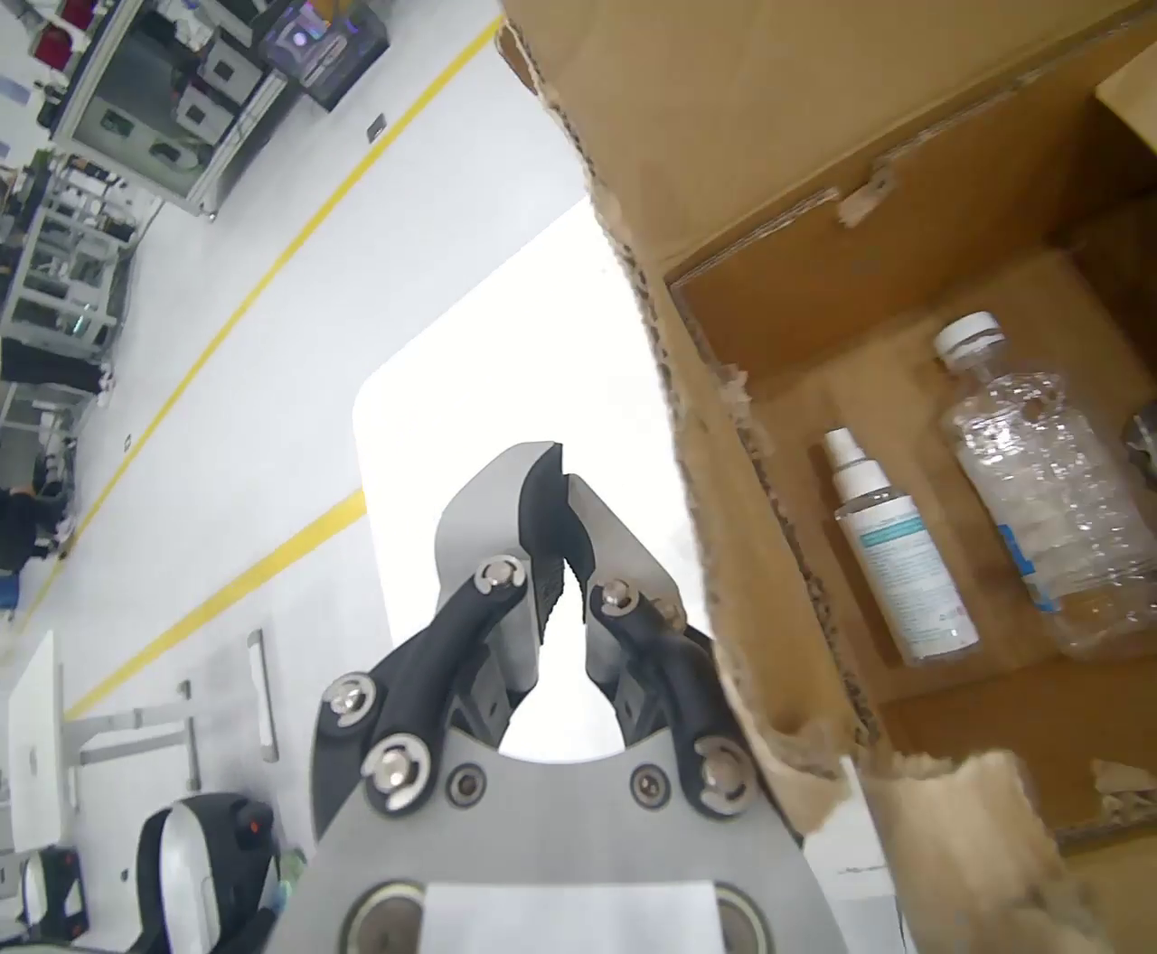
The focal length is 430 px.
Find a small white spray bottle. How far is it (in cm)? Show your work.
Location: (898, 561)
Endpoints: (838, 430), (946, 658)
Size in pixels = sqrt((946 - 838)**2 + (658 - 430)**2) = 252 px
True size ~ 14.0 cm
Depth = focal length * true size / size in pixels = 430 * 14.0 / 252 = 23.9 cm
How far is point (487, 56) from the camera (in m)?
1.601
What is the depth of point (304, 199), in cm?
213.6
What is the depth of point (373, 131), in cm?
191.7
